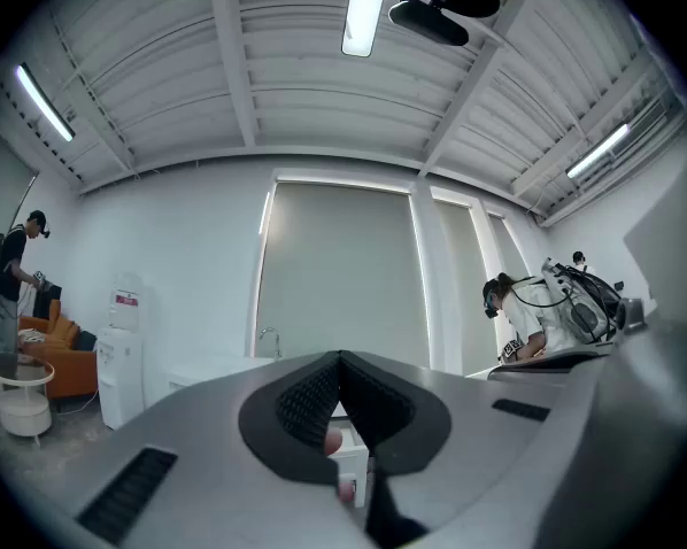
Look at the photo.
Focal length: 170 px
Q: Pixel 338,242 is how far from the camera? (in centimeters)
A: 151.3 centimeters
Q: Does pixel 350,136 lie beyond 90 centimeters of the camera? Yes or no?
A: Yes
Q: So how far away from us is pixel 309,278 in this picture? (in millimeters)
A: 1394 millimeters
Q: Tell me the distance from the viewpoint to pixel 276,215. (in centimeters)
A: 149.6 centimeters
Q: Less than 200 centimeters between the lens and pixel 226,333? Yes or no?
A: Yes
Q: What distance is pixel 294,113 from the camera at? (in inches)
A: 46.1 inches
